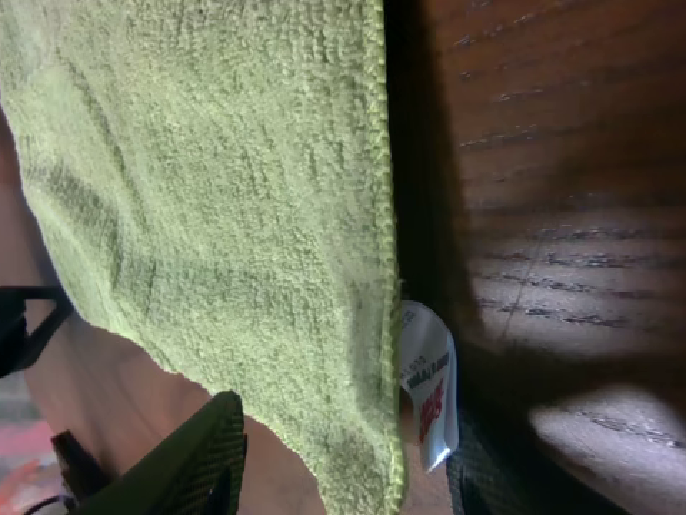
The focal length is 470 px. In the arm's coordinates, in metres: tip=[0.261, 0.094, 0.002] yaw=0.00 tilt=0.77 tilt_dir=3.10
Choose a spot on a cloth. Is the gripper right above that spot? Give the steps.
Cloth: pixel (193, 106)
Where the gripper would land: (356, 413)
Gap right in the image: about -0.066 m
Gap up in the image: about 0.057 m
Image right, in the arm's axes = (cos(yaw), sin(yaw)) = (cos(0.00), sin(0.00)) = (1.000, 0.000)
Image up, in the arm's axes = (-sin(yaw), cos(yaw)) = (0.000, 1.000)
Move = gap right * image right + gap up * image up = -0.066 * (1.000, 0.000) + 0.057 * (0.000, 1.000) = (-0.066, 0.057) m
New position = tip + move = (0.261, 0.094) + (-0.066, 0.057) = (0.195, 0.151) m
Distance to move = sqrt((-0.066)^2 + 0.057^2) = 0.087 m
Lined up (within 0.02 m)? 0.087 >= 0.02, so no
